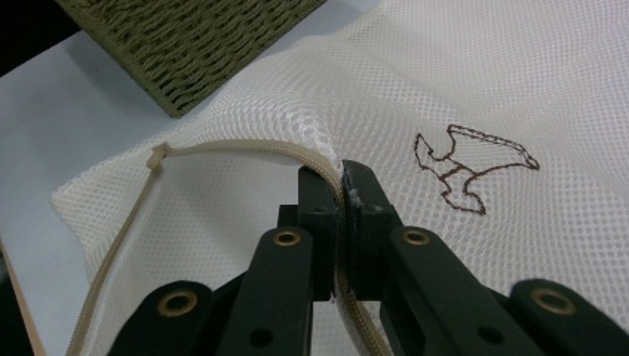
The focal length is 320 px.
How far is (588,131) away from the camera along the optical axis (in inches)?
8.64

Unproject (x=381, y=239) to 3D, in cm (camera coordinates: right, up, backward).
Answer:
(1.6, -1.5, -7.8)

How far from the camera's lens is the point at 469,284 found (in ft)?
0.189

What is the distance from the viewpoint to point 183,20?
0.245 m

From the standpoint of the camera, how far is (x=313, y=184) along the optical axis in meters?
0.093

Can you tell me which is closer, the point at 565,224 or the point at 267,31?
the point at 565,224

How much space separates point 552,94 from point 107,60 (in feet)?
1.442

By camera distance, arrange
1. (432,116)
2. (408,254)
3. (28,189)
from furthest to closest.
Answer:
(28,189)
(432,116)
(408,254)

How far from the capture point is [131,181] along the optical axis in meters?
0.170

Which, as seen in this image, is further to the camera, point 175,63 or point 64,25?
point 64,25

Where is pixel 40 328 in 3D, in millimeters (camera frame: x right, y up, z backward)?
(-193, -107, -227)

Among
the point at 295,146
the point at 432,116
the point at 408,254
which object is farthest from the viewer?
the point at 432,116

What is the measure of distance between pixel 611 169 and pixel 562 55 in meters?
0.100

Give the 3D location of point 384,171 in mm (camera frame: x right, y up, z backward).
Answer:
(43, 4, -194)

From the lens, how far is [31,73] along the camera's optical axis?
1.258 feet

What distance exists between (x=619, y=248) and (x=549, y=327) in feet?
0.629

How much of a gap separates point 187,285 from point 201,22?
252mm

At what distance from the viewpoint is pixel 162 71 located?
259 millimetres

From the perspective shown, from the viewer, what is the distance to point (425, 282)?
0.058m

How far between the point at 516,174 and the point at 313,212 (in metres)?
0.193

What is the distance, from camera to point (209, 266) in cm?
19.0

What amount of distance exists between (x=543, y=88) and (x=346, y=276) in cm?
24.5

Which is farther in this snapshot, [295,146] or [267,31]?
[267,31]
